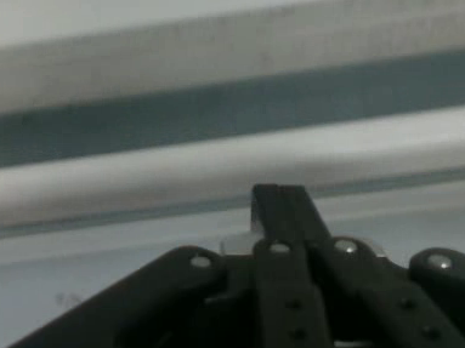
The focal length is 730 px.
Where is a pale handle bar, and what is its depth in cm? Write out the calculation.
Position in the image: (111, 182)
Edge pixels: (164, 148), (171, 205)
Size in the image = √((171 − 164)² + (205 − 148)²) = 57 px
Physical size ≈ 2.1 cm
Depth = focal length × physical size / size in the image = 730 × 2.1 / 57 = 26.9 cm
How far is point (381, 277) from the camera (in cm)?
12.6
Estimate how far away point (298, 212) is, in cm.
15.4
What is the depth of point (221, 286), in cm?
13.0
